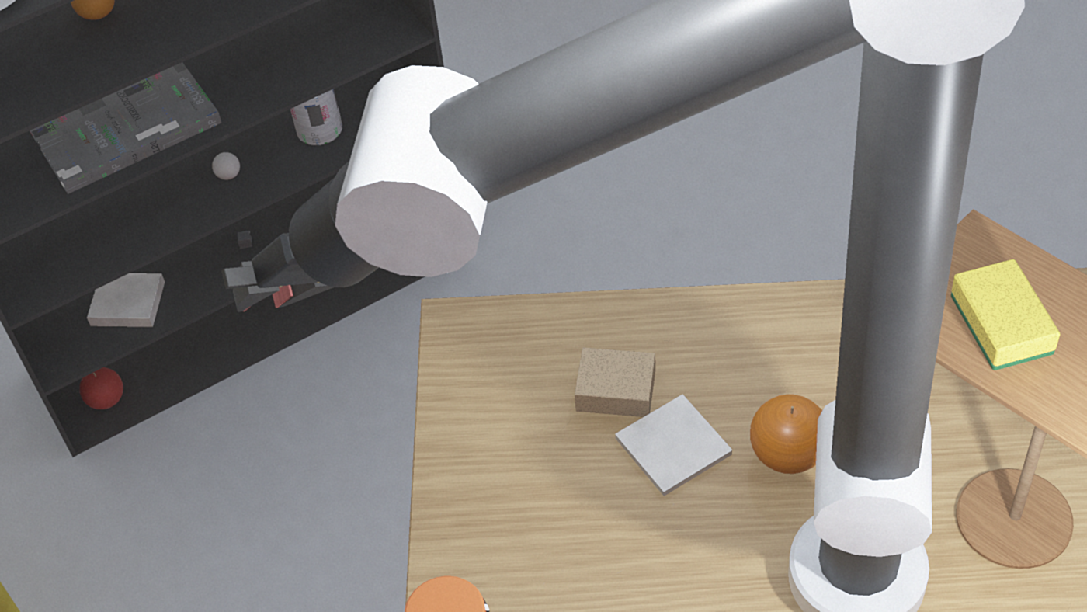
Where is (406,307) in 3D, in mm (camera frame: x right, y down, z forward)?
(-238, 3, 2871)

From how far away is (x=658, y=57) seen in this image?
1034 mm

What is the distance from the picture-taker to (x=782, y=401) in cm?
164.9

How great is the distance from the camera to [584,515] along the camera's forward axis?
166.6cm

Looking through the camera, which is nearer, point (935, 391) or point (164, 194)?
point (935, 391)

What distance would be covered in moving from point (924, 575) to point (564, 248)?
1.454 meters

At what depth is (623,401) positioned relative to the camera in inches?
67.61

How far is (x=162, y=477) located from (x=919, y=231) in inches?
71.08

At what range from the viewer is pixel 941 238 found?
116.1 centimetres

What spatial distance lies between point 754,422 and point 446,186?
0.661 metres

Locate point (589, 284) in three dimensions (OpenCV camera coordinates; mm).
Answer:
(80, -37, 2876)

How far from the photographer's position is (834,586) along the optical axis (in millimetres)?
1558

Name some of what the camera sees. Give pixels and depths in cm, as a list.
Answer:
- tile (673, 444): 170.2 cm
- sponge (1005, 314): 139.6 cm

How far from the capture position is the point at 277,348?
9.269ft

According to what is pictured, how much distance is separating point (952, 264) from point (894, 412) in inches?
8.51

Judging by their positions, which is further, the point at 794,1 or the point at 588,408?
the point at 588,408

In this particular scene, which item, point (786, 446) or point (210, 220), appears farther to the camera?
point (210, 220)

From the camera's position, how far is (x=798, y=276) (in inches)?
112.45
